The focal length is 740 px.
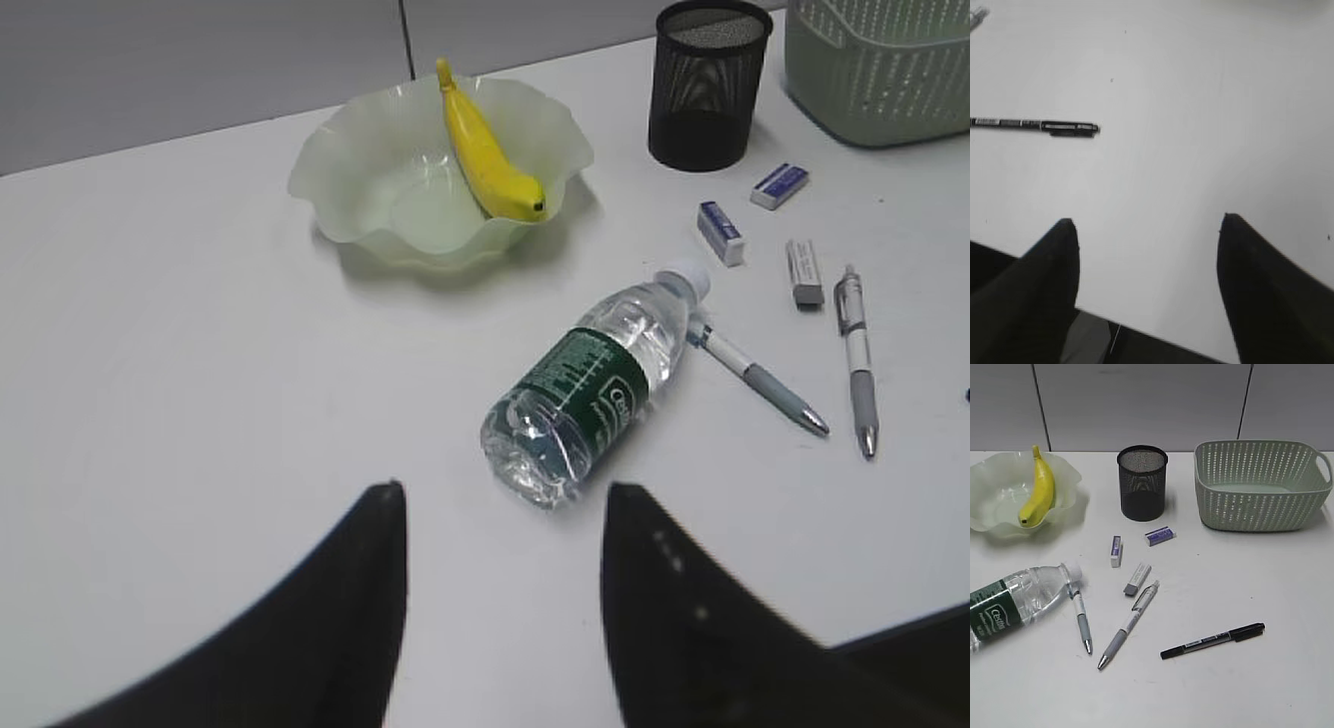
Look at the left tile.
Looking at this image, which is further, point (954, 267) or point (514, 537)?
point (954, 267)

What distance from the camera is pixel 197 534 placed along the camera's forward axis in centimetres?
40.2

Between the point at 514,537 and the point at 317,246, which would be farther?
the point at 317,246

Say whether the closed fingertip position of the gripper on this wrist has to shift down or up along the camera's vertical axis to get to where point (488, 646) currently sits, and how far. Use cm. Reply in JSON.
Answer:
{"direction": "down", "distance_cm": 10.9}

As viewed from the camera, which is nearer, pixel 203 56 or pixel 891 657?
pixel 891 657

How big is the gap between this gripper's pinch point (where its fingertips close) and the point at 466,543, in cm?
27.4

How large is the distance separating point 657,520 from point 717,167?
0.528 meters

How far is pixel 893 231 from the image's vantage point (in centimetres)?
51.8

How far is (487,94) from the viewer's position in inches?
23.55

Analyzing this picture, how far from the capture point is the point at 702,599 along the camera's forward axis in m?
0.083

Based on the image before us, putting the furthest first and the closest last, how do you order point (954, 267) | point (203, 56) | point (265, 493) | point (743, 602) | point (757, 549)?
point (203, 56), point (954, 267), point (265, 493), point (757, 549), point (743, 602)

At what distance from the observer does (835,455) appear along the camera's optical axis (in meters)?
0.402

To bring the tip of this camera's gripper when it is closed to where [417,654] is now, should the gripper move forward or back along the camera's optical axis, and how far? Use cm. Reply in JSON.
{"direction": "forward", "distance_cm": 23.0}

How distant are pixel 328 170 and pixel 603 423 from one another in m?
0.306

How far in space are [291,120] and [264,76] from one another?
4.4cm

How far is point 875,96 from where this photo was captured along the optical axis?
0.544 m

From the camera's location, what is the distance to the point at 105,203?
24.54 inches

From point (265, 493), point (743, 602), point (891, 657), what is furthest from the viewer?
point (265, 493)

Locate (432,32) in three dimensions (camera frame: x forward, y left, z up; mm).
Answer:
(681, 48, 275)

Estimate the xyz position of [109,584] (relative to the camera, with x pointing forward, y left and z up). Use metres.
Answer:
(0.388, 0.193, -0.128)

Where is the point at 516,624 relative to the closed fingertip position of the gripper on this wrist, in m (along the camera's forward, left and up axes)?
(0.235, -0.012, -0.101)

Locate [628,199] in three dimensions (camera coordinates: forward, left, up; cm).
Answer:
(56.8, -10.9, 10.4)

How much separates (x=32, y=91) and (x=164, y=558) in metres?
0.441

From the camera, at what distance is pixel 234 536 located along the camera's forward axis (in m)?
0.400

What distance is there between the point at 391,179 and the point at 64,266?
0.843ft

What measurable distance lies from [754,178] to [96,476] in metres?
0.494

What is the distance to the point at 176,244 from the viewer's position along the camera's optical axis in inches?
22.71
